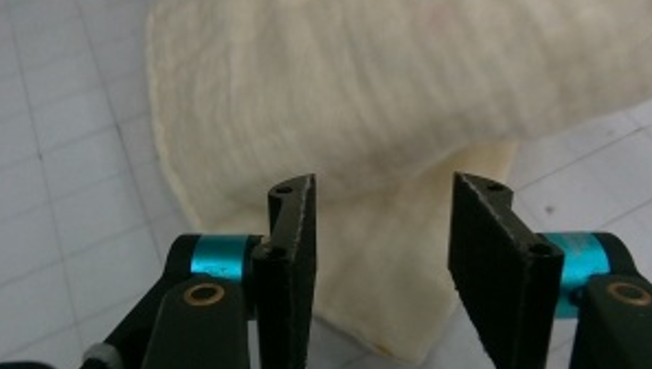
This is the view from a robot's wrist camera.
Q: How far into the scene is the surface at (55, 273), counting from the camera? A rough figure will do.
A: about 13 cm
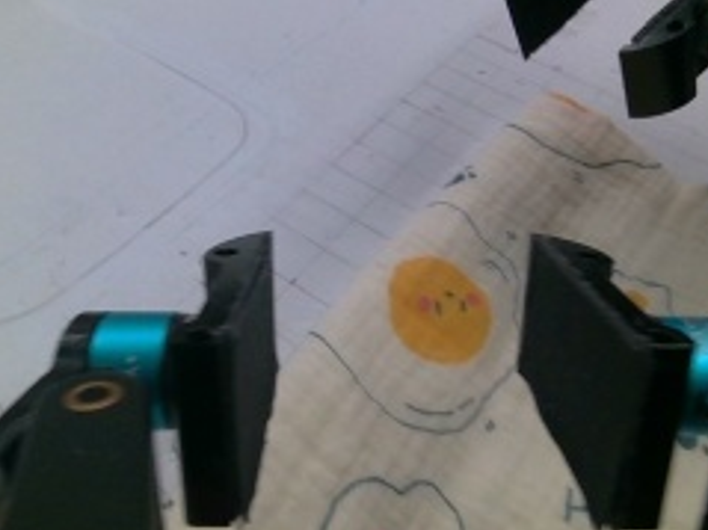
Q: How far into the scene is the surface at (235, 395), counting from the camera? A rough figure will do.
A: about 8 cm
